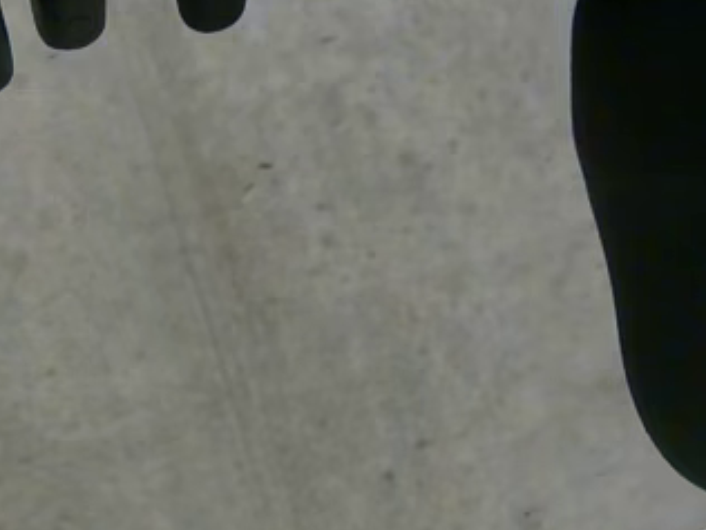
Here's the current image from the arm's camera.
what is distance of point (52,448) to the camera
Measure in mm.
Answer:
Approximately 619mm.
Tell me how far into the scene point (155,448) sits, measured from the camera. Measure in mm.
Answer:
Roughly 650mm from the viewpoint.
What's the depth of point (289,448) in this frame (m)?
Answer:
0.693m.
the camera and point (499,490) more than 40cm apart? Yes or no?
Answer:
Yes
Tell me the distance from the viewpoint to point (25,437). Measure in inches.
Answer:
The depth is 24.1in.
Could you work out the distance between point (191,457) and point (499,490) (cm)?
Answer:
Somewhere around 27.3cm.
